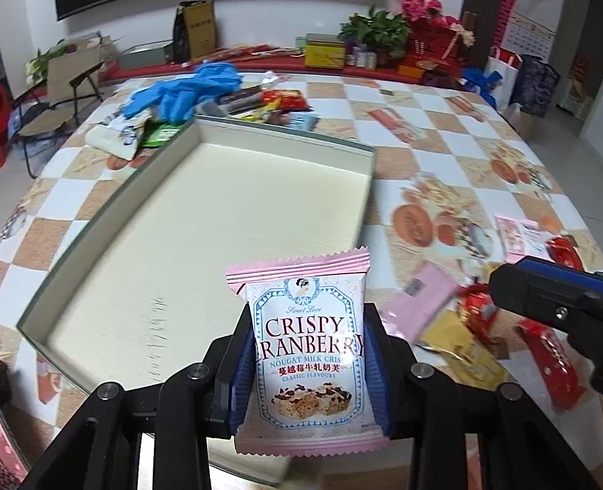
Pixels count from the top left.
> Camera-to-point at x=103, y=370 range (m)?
Close to 0.164 meters.
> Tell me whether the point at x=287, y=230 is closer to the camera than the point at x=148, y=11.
Yes
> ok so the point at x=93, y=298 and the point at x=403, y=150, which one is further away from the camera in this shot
My answer is the point at x=403, y=150.
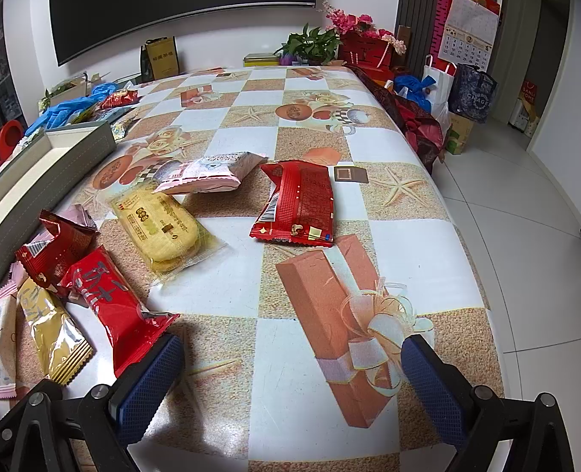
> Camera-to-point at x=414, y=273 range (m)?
Close to 0.130 meters.
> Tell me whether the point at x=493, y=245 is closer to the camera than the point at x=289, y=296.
No
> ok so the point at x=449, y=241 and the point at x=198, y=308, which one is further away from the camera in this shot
My answer is the point at x=449, y=241.
